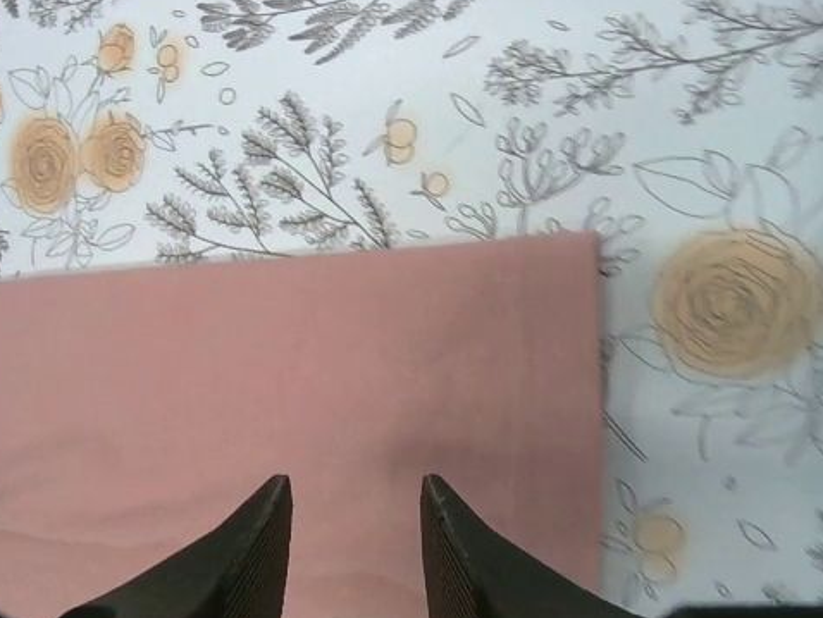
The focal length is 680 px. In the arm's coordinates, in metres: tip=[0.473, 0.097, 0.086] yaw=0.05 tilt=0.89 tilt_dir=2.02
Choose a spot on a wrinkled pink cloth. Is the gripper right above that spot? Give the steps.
Wrinkled pink cloth: at (93, 415)
Where the gripper would land: (454, 447)
Gap right in the picture ≈ -0.154 m
Gap up in the picture ≈ 0.003 m
Picture right, in the arm's axes = (cos(yaw), sin(yaw)) = (cos(0.05), sin(0.05)) = (0.999, 0.050)
Picture up, in the arm's axes = (-sin(yaw), cos(yaw)) = (-0.050, 0.999)
Move = gap right × picture right + gap up × picture up = -0.154 × (0.999, 0.050) + 0.003 × (-0.050, 0.999) = (-0.154, -0.005) m
New position = tip + move = (0.473, 0.097) + (-0.154, -0.005) = (0.319, 0.092) m
Length of the move = √((-0.154)² + (-0.005)²) = 0.154 m
Lined up (within 0.02 m)? 0.154 ≥ 0.02, so no
